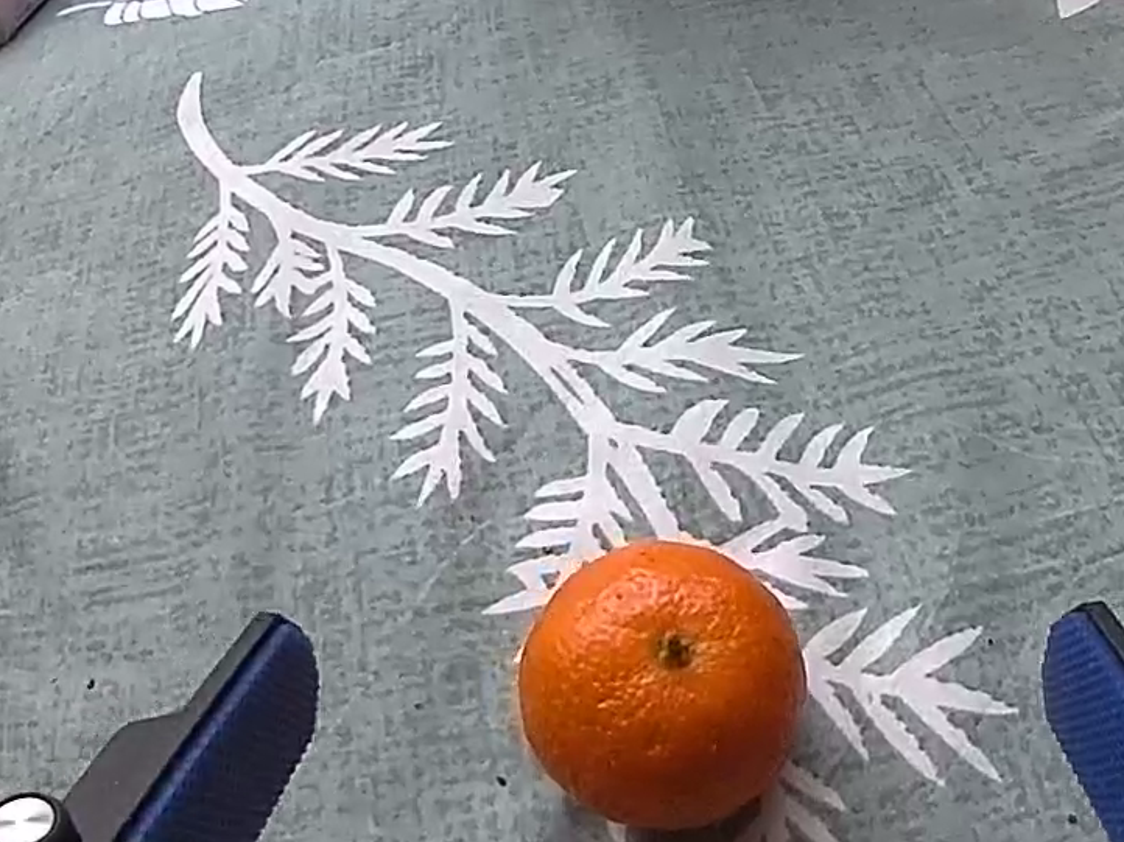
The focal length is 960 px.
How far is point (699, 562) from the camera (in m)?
0.13
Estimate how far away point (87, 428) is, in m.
0.18
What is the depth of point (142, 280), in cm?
21.0
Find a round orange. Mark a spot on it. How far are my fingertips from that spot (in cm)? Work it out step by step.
Where the fingertips would meet: at (687, 615), depth ≈ 12.9 cm
Round orange: at (657, 682), depth ≈ 11.4 cm
Ahead = object depth − fingertip depth = 11.4 − 12.9 = -1.5 cm
Right of the fingertips ≈ -0.4 cm
Down from the fingertips ≈ 0.5 cm
Straight-line distance = √(ahead² + right² + down²) = √((-1.5)² + (-0.4)² + 0.5²) = 1.6 cm
